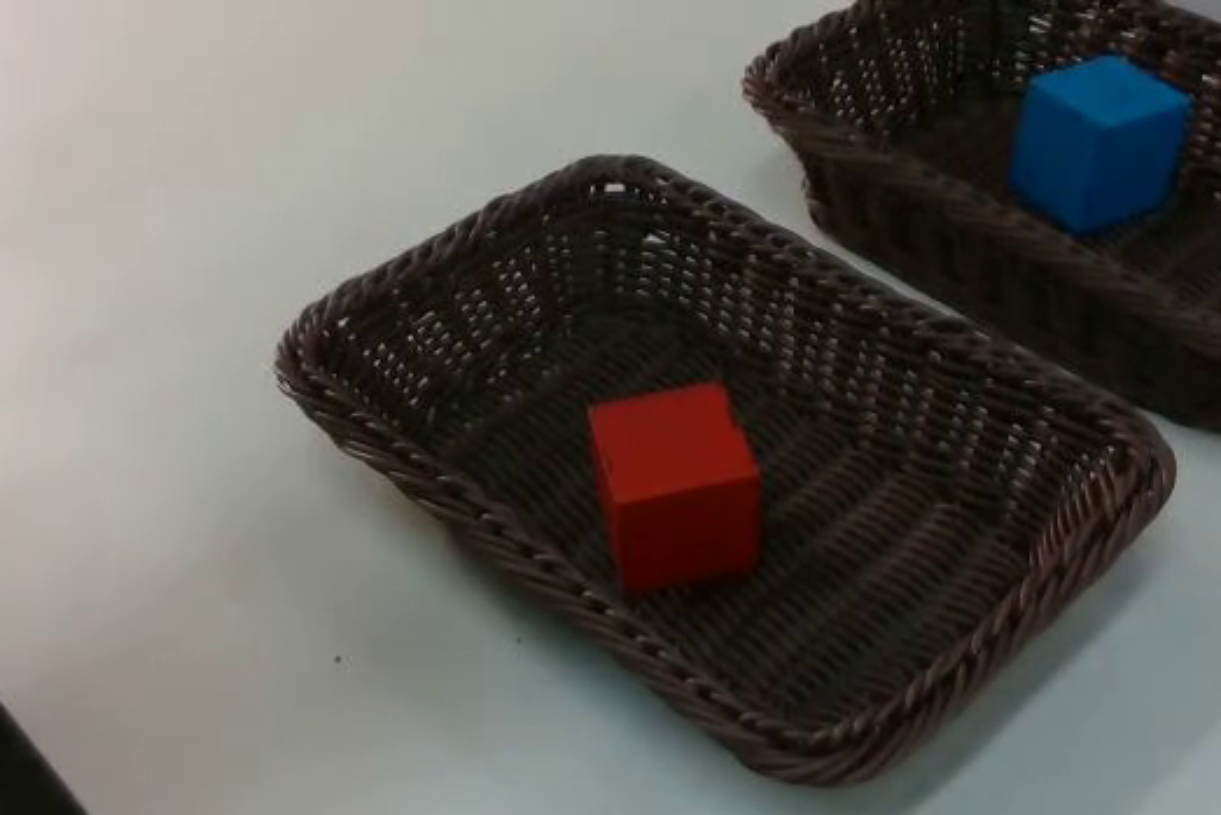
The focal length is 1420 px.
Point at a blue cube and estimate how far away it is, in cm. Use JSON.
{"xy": [1100, 141], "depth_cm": 59.5}
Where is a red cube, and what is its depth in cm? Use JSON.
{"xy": [671, 486], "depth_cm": 47.3}
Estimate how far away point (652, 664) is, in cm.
43.2
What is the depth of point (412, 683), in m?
0.498
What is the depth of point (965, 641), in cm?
42.3
